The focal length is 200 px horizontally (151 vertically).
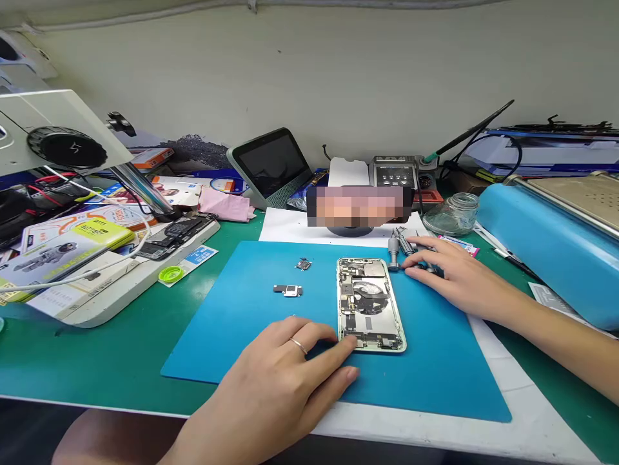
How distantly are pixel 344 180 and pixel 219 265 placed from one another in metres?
0.30

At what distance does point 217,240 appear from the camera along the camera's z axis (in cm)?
37.3

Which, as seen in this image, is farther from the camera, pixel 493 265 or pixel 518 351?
pixel 493 265

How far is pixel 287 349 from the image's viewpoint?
7.12 inches

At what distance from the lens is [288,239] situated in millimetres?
360

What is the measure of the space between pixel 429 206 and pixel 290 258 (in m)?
0.29

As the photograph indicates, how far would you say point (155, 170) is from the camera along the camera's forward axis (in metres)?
0.50

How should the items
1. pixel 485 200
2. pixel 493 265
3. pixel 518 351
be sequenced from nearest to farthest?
1. pixel 518 351
2. pixel 493 265
3. pixel 485 200

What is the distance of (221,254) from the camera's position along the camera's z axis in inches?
13.60

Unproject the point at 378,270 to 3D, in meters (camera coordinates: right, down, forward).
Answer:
(0.099, 0.072, 0.291)

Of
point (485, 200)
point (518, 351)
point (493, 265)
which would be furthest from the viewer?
point (485, 200)

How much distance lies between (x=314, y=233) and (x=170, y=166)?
496 mm

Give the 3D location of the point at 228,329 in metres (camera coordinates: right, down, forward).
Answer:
(-0.094, 0.149, 0.245)

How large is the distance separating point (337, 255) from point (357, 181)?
0.21m

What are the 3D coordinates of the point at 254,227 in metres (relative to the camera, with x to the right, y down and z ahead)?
(-0.105, -0.013, 0.393)

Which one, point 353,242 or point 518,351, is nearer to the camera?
point 518,351

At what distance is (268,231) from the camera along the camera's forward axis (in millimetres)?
373

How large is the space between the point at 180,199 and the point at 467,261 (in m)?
0.49

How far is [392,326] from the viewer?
236 mm

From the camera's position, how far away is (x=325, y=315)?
24.9 cm

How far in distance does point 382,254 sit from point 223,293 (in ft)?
0.79

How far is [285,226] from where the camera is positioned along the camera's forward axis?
0.37m

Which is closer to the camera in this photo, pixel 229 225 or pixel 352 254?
pixel 352 254
